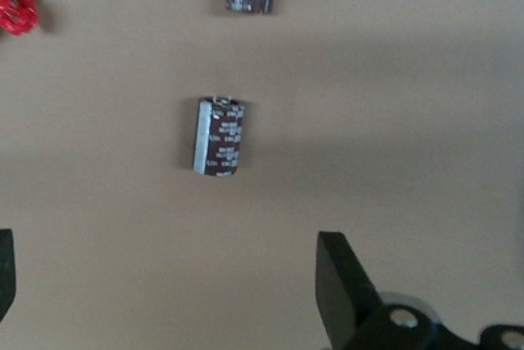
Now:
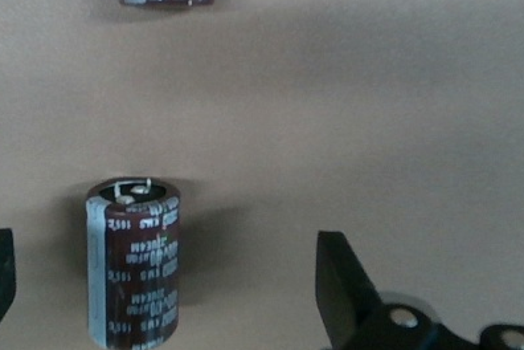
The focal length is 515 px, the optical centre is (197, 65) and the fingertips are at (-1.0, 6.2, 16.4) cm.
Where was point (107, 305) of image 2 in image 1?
[207, 152]
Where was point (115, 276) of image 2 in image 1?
[213, 137]
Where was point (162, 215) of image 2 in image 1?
[237, 111]
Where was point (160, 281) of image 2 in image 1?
[233, 143]
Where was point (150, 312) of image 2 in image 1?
[226, 157]
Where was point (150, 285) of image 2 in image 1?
[228, 144]
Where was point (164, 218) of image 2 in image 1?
[238, 113]
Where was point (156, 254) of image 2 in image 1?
[233, 129]
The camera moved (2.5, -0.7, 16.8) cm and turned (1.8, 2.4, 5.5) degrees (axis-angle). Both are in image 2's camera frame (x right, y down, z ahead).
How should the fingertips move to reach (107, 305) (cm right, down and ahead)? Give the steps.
Match in image 1: (207, 152)
Lens distortion: small
With the camera's turn undone = (207, 152) rotated by (-1.8, -2.4, -5.5) degrees = (195, 168)
Disparity in y = 168 - 305 = -137 px
Pixels from centre = 168 - 65 = 103 px
Depth = (focal length * move down - pixels from centre * move ahead) / disparity = (515 * (-0.7) - 103 * 16.8) / (-137) = (-360.5 - 1730.4) / (-137) = -2090.9 / (-137) = 15.3 cm
Right of the camera = (x - centre x) * depth / focal length = (107 - 197) * 15.3 / 515 = -2.7 cm
Down from the camera = (y - centre y) * depth / focal length = (305 - 65) * 15.3 / 515 = 7.1 cm
Offset = (right, down, depth) - fingertips = (-2.7, 7.1, 15.3) - (-1.0, 6.2, 16.4) = (-1.7, 0.9, -1.1) cm
Between the fingers? yes
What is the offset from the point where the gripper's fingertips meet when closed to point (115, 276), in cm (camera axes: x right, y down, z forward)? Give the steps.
Match in image 1: (213, 137)
Lens distortion: small
With the camera's turn undone = (213, 137) rotated by (-1.8, -2.4, -5.5) degrees = (199, 153)
Disparity in y = 153 - 276 = -123 px
Pixels from centre = 153 - 65 = 88 px
Depth = (focal length * move down - pixels from centre * move ahead) / disparity = (515 * (-0.7) - 88 * 16.8) / (-123) = (-360.5 - 1478.4) / (-123) = -1838.9 / (-123) = 15.0 cm
Right of the camera = (x - centre x) * depth / focal length = (115 - 197) * 15.0 / 515 = -2.4 cm
Down from the camera = (y - centre y) * depth / focal length = (276 - 65) * 15.0 / 515 = 6.1 cm
Offset = (right, down, depth) - fingertips = (-2.4, 6.1, 15.0) - (-1.0, 6.2, 16.4) = (-1.4, -0.1, -1.4) cm
Between the fingers? yes
